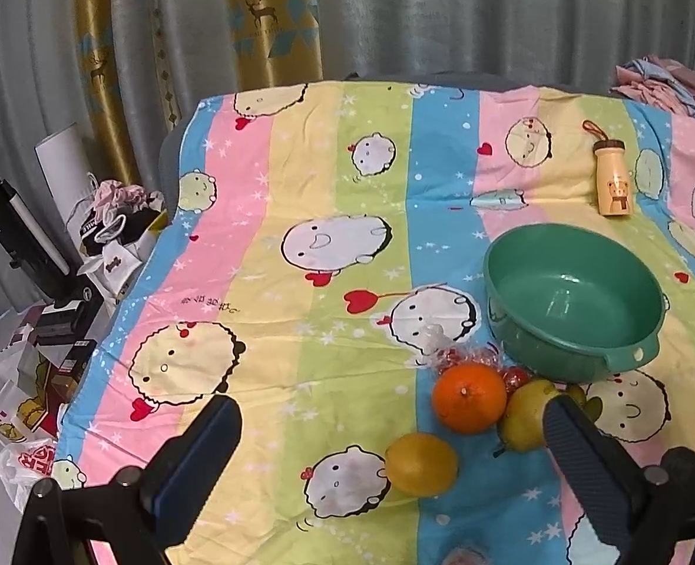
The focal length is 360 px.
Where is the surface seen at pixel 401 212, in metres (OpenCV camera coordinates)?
(0.089, -0.118, 0.592)

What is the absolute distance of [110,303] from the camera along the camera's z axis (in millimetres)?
620

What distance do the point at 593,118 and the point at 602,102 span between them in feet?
0.197

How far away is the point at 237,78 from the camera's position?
0.913 meters

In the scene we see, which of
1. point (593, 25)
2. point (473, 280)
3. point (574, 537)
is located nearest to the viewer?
point (574, 537)

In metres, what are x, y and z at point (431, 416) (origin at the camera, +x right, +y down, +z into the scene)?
(0.074, 0.122, 0.306)

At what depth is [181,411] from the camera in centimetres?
33.8

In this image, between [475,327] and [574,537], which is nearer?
[574,537]

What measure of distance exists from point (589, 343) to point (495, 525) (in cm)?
23.2

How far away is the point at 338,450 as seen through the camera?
0.966 ft

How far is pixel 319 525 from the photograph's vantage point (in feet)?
0.748

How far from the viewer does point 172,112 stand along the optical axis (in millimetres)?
902

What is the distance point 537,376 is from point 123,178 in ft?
4.000

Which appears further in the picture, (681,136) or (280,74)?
(280,74)

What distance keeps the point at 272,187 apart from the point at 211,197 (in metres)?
0.121

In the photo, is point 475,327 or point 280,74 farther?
point 280,74

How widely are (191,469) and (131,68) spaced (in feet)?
3.597

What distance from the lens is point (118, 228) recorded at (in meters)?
0.630

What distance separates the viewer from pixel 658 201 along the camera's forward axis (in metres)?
0.535

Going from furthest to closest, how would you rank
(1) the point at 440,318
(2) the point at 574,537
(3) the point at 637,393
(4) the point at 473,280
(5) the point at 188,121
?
(5) the point at 188,121
(4) the point at 473,280
(1) the point at 440,318
(3) the point at 637,393
(2) the point at 574,537

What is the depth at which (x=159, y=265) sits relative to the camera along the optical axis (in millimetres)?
533

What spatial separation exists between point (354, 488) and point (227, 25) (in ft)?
3.655

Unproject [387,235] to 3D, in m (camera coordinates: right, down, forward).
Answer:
(0.060, -0.071, 0.536)
